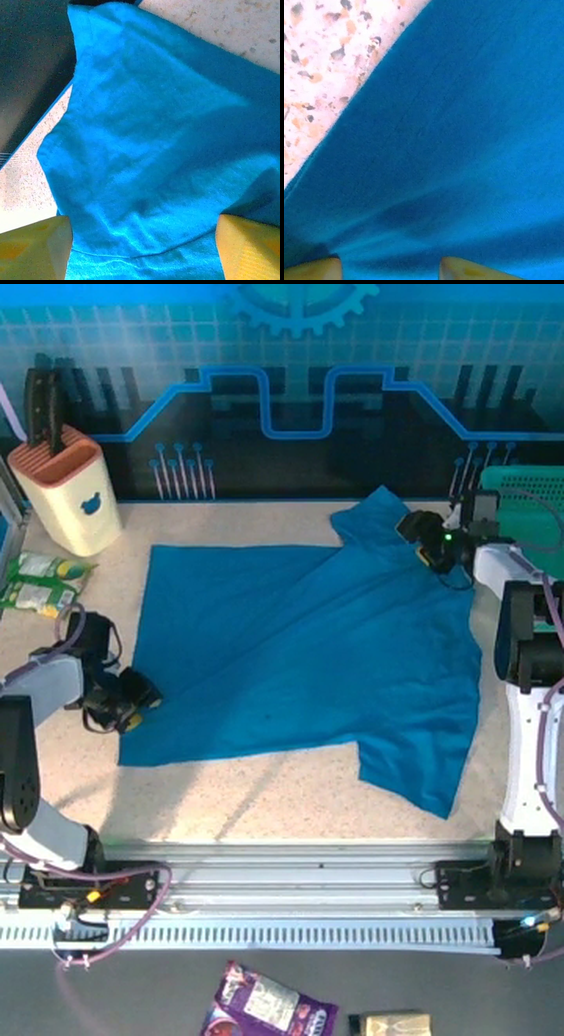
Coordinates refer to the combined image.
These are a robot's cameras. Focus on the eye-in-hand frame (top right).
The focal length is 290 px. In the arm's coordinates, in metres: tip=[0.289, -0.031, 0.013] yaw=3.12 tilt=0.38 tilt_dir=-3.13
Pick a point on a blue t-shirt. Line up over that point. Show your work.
Blue t-shirt: pixel (493, 137)
Going straight down, the gripper lands at: (381, 262)
Offset right in the picture ≈ 0.033 m
Offset up in the picture ≈ 0.042 m
Picture right, in the arm's axes = (cos(yaw), sin(yaw)) = (cos(3.12), sin(3.12)) = (-1.000, 0.022)
Picture up, in the arm's axes = (-sin(yaw), cos(yaw)) = (-0.022, -1.000)
Move = offset right × picture right + offset up × picture up = 0.033 × (-1.000, 0.022) + 0.042 × (-0.022, -1.000) = (-0.034, -0.041) m
Goal = tip + move = (0.289, -0.031) + (-0.034, -0.041) = (0.255, -0.072) m
Length of the move = √((-0.034)² + (-0.041)²) = 0.053 m
Lined up already (within 0.02 m)? 0.053 ≥ 0.02, so no
